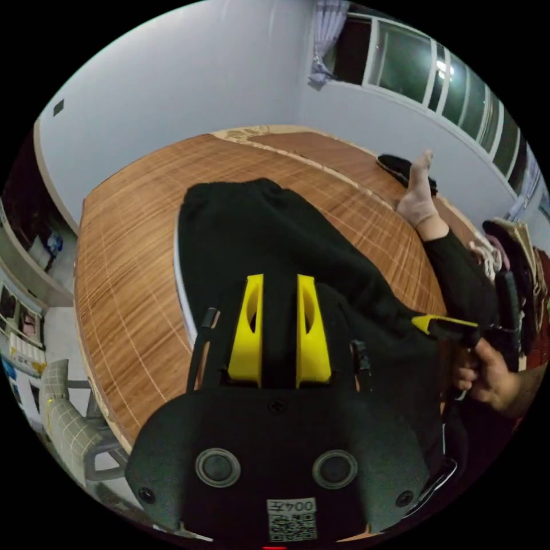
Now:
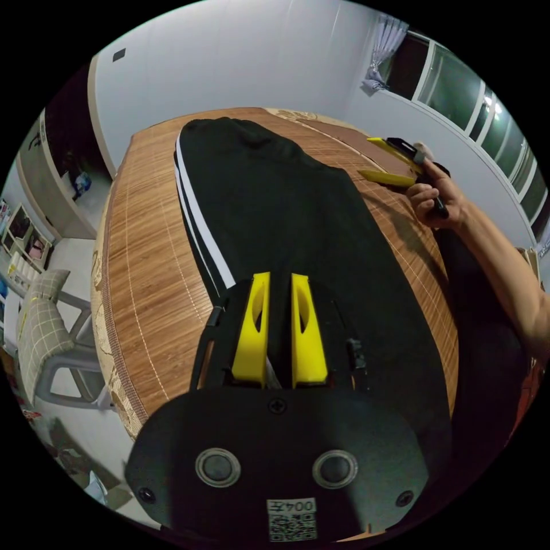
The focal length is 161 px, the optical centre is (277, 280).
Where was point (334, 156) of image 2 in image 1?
[295, 183]
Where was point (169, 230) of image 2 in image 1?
[143, 361]
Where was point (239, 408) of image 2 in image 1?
on the gripper
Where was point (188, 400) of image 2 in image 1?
on the gripper
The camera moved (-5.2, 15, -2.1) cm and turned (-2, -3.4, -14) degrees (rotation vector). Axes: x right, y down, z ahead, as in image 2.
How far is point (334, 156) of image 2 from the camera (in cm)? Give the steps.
In image 1: (295, 183)
Lens distortion: too large to triangulate
Depth ≈ 45.6 cm
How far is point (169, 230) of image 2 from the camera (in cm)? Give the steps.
In image 1: (143, 361)
Lens distortion: too large to triangulate
Depth ≈ 22.0 cm
